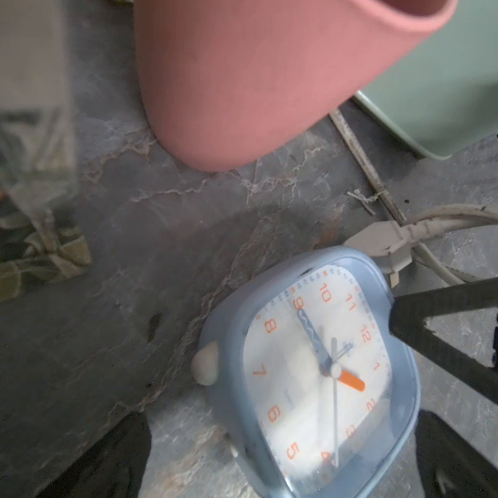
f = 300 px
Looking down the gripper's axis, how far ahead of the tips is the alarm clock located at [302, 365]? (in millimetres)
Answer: 30 millimetres
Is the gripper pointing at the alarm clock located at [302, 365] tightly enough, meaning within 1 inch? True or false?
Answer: True
